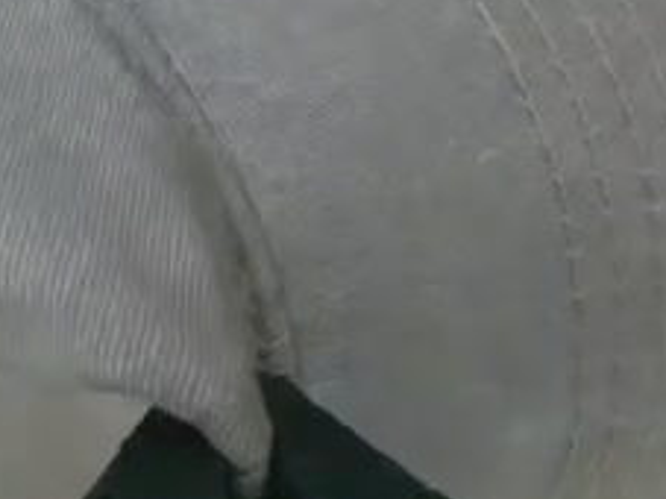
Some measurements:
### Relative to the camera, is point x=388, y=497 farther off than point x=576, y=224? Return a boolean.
False

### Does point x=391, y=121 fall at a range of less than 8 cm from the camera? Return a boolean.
False

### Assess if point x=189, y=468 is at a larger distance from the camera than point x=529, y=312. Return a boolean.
False

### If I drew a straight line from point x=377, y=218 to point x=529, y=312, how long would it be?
2.6 cm

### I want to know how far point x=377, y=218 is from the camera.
11.8 cm

